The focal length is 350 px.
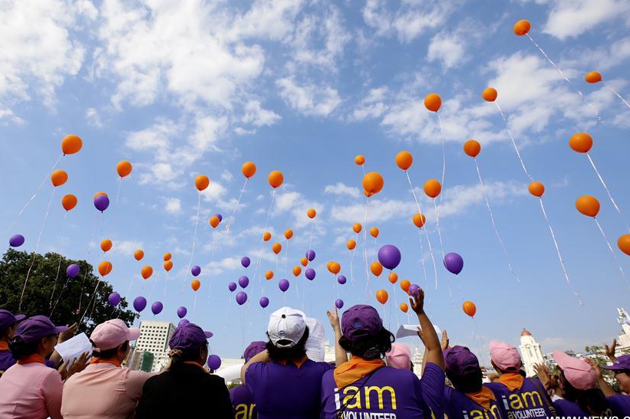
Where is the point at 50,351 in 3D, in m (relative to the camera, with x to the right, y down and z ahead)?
(-1.93, 1.04, 2.55)

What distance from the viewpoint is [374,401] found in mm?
1593

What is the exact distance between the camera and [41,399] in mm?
2179

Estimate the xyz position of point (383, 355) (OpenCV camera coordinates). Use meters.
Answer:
(0.35, 0.74, 1.75)

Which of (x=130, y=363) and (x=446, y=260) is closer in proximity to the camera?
(x=130, y=363)

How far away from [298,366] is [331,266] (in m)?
9.37

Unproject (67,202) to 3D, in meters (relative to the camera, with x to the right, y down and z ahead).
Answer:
(-6.36, -0.17, 9.00)

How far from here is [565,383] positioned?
2.76 metres

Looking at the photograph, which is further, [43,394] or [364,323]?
[43,394]

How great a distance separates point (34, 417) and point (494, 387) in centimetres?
304

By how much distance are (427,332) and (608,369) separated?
200 centimetres

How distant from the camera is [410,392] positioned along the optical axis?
1586 mm

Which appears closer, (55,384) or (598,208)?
(55,384)

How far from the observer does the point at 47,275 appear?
16453 mm

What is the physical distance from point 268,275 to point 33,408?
1040cm

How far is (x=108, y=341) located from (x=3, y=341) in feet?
4.65

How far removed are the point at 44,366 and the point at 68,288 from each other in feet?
58.2

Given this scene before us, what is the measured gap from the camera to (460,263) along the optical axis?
22.8 feet

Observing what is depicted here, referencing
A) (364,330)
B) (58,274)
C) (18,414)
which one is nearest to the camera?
(364,330)

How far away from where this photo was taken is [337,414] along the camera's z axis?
5.39 ft

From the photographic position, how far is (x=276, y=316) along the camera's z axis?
1.98 metres

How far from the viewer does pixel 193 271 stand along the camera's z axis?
39.3 feet

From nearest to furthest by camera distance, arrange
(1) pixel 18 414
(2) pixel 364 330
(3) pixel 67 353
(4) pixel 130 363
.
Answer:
(2) pixel 364 330
(1) pixel 18 414
(3) pixel 67 353
(4) pixel 130 363
